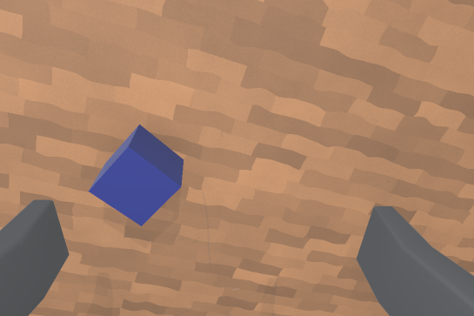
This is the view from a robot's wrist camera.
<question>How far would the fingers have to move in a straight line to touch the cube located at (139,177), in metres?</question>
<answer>It measures 0.054 metres.</answer>
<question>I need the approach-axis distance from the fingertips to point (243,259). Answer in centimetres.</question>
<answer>7.0 centimetres more.</answer>
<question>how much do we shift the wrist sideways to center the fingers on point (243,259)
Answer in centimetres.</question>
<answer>My estimate is 1.5 centimetres to the right.</answer>
